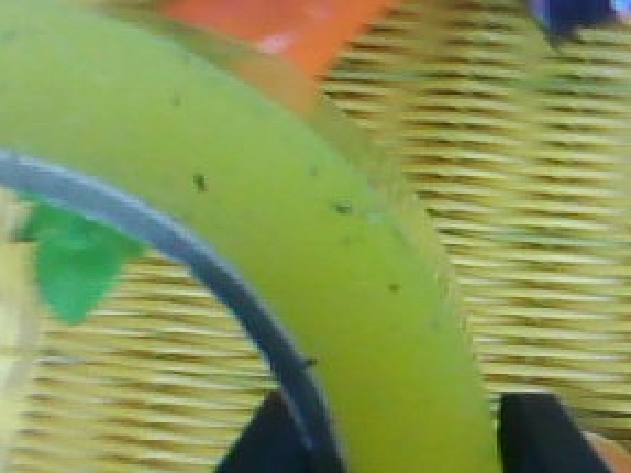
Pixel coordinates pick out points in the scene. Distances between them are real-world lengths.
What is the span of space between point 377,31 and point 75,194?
0.242m

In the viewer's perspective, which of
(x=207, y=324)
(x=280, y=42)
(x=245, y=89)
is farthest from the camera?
(x=207, y=324)

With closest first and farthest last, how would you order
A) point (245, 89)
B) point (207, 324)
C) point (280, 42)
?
1. point (245, 89)
2. point (280, 42)
3. point (207, 324)

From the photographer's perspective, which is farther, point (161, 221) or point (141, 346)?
point (141, 346)

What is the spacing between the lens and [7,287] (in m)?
0.314

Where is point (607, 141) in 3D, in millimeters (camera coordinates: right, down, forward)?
(87, -28, 314)

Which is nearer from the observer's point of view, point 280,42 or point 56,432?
point 280,42

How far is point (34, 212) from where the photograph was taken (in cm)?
30.0

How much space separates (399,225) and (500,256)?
226mm

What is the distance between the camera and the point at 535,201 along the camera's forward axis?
0.314 metres

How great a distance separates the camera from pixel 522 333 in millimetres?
310

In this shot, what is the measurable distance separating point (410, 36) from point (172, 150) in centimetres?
24.2

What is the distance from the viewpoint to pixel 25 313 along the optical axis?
1.052ft

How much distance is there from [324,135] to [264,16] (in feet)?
0.676

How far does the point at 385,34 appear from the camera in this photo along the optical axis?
0.323m

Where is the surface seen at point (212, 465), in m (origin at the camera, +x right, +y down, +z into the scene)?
(-0.029, 0.066, 0.319)

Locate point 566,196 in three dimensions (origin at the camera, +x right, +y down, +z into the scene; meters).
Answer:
(0.074, -0.012, 0.314)

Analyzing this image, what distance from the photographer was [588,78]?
12.45 inches

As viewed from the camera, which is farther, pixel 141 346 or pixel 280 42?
pixel 141 346

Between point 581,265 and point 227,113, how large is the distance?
0.779 ft

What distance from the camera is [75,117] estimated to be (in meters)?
0.089

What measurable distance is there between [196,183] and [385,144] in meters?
0.233

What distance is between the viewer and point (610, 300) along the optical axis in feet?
1.012
